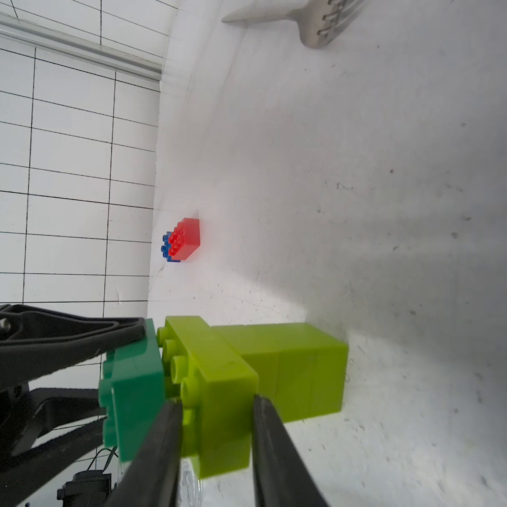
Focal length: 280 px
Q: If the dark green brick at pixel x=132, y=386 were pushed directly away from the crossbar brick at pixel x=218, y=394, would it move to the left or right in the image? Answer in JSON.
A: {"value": "left"}
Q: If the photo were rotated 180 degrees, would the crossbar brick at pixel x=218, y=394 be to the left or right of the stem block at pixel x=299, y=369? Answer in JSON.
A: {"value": "right"}
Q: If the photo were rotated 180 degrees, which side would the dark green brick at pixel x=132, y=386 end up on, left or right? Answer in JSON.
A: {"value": "right"}
